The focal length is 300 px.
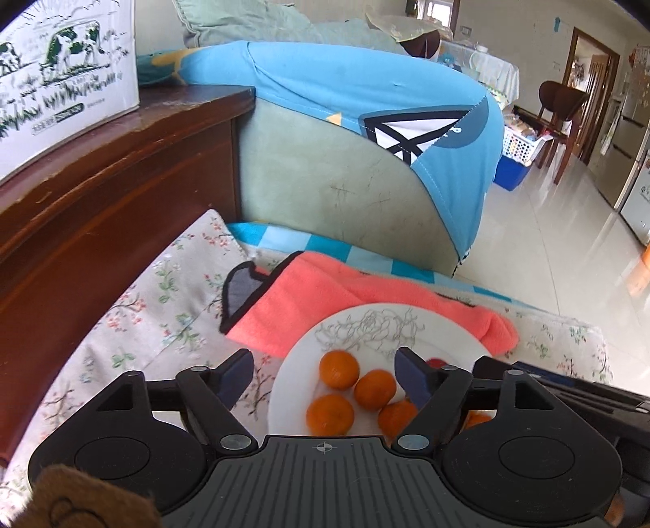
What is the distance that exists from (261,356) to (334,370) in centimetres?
7.4

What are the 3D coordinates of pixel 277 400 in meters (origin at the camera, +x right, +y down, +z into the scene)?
(-0.035, 0.087, 0.208)

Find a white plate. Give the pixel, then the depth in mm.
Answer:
(284, 399), 210 mm

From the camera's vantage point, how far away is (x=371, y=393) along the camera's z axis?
20.6 cm

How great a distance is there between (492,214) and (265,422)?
133.6 cm

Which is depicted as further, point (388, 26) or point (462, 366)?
point (388, 26)

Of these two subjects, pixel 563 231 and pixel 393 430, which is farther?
pixel 563 231

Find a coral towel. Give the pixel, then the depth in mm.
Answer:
(325, 293), 279 mm

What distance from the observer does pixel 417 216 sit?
338 millimetres

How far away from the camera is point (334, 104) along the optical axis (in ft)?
0.94

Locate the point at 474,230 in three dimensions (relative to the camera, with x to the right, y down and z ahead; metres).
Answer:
(0.181, -0.062, 0.334)

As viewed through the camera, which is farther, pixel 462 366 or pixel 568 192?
pixel 568 192

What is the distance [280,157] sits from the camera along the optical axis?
0.36 metres

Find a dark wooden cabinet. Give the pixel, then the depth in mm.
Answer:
[101,195], 189 mm

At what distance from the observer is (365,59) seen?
0.25m

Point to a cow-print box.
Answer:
(61, 73)

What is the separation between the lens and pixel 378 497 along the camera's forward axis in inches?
1.73

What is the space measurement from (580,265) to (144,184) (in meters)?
1.59

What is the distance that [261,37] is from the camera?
19.81 inches

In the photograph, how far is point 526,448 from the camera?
0.05m

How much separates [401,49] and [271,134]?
1.56m
